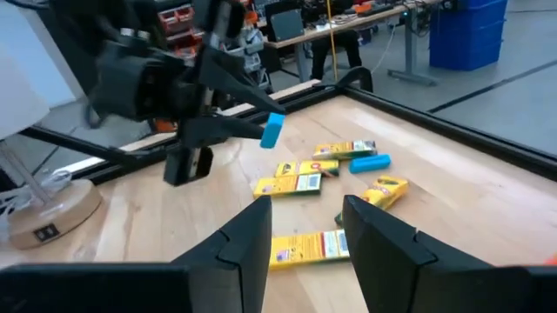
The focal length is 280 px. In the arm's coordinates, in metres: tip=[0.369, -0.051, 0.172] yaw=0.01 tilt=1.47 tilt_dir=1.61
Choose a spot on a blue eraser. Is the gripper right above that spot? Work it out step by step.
Blue eraser: pixel (275, 122)
Where the gripper would land: below the picture
Error right in the picture: about -0.017 m
Error up in the picture: about 0.135 m
Picture right, in the arm's axes = (cos(yaw), sin(yaw)) = (cos(0.01), sin(0.01)) = (1.000, 0.010)
Picture up, in the arm's axes = (-sin(yaw), cos(yaw)) = (-0.010, 1.000)
Move = error right * picture right + error up * picture up = -0.017 * (1.000, 0.010) + 0.135 * (-0.010, 1.000) = (-0.018, 0.135) m
Goal = tip + move = (0.369, -0.051) + (-0.018, 0.135) = (0.351, 0.084) m
Distance to move = sqrt((-0.018)^2 + 0.135^2) = 0.136 m
Lined up (within 0.02 m)? 0.136 >= 0.02, so no
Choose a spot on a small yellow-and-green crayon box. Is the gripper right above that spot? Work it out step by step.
Small yellow-and-green crayon box: pixel (289, 169)
Where the gripper would land: below the picture
Error right in the picture: about -0.033 m
Error up in the picture: about 0.296 m
Picture right, in the arm's axes = (cos(yaw), sin(yaw)) = (cos(0.01), sin(0.01)) = (1.000, 0.010)
Picture up, in the arm's axes = (-sin(yaw), cos(yaw)) = (-0.010, 1.000)
Move = error right * picture right + error up * picture up = -0.033 * (1.000, 0.010) + 0.296 * (-0.010, 1.000) = (-0.036, 0.296) m
Goal = tip + move = (0.369, -0.051) + (-0.036, 0.296) = (0.333, 0.245) m
Distance to move = sqrt((-0.036)^2 + 0.296^2) = 0.298 m
Lined up (within 0.02 m)? 0.298 >= 0.02, so no
